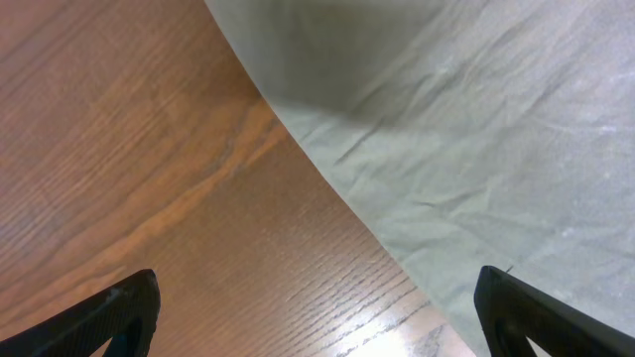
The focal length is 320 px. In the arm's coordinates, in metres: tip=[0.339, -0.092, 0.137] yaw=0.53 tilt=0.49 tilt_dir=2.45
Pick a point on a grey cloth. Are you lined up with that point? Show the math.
Grey cloth: at (452, 103)
Spot straight below the gripper: (351, 229)
Error right in the picture ~ 0.068 m
Error up in the picture ~ 0.086 m
Picture right, in the arm's axes = (cos(yaw), sin(yaw)) = (cos(0.53), sin(0.53)) = (0.863, 0.506)
Picture up, in the arm's axes = (-sin(yaw), cos(yaw)) = (-0.506, 0.863)
Move = error right * picture right + error up * picture up = 0.068 * (0.863, 0.506) + 0.086 * (-0.506, 0.863) = (0.015, 0.109) m
New position = tip + move = (0.339, -0.092) + (0.015, 0.109) = (0.354, 0.017) m
Length of the move = sqrt(0.015**2 + 0.109**2) = 0.110 m
Lined up (within 0.02 m)? 0.110 >= 0.02, so no
